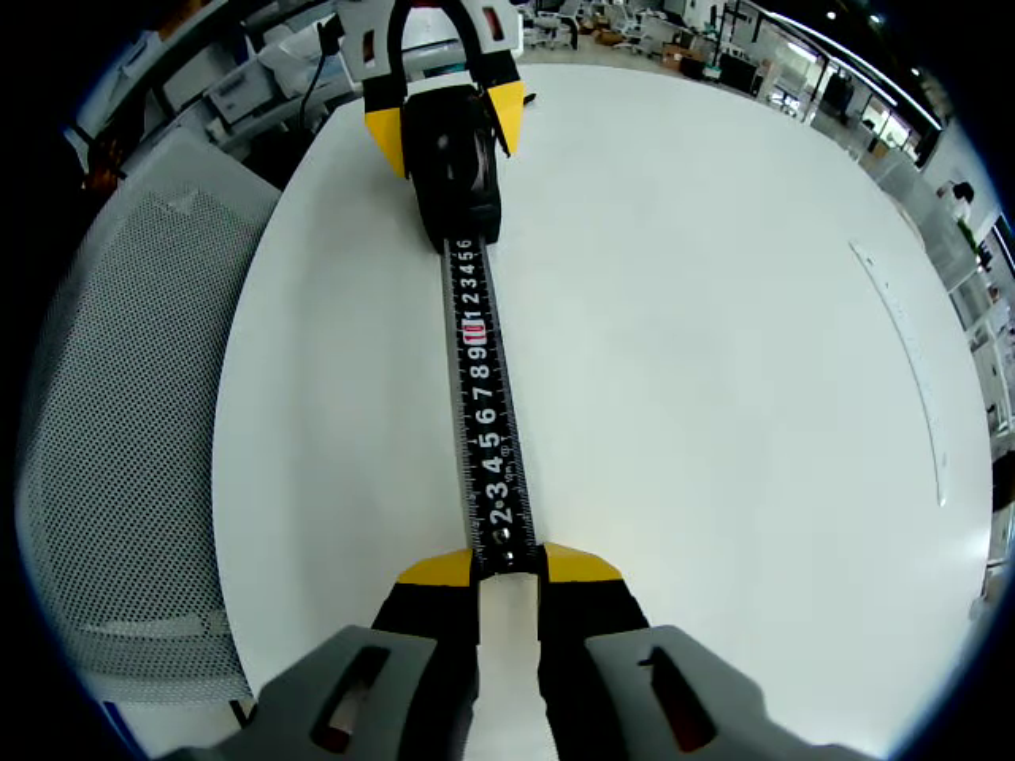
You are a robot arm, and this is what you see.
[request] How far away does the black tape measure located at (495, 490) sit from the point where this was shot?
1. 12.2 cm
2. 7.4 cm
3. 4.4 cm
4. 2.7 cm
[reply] 1.
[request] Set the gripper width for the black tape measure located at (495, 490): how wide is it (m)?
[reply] 0.023 m.
